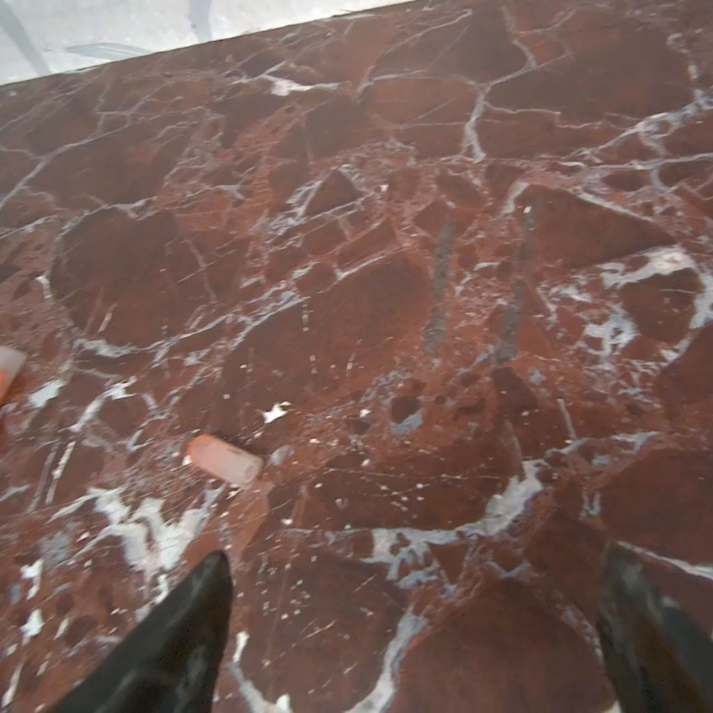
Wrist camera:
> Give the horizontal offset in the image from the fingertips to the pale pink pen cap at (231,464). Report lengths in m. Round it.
Left 0.09 m.
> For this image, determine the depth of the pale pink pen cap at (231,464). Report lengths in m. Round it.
Roughly 0.23 m.
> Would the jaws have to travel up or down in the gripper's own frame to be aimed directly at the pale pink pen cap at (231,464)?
Down.
